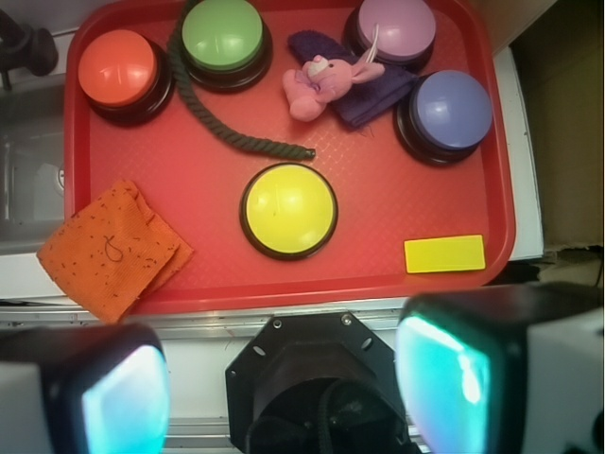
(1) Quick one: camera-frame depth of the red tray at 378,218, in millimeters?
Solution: 287 millimeters
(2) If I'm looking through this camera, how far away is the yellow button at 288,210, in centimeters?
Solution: 25.3 centimeters
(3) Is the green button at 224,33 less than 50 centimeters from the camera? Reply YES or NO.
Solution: YES
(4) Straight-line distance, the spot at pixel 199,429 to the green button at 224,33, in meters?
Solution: 0.350 meters
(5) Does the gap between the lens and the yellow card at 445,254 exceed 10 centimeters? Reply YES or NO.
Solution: YES
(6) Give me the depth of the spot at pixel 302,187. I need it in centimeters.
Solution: 25.6 centimeters
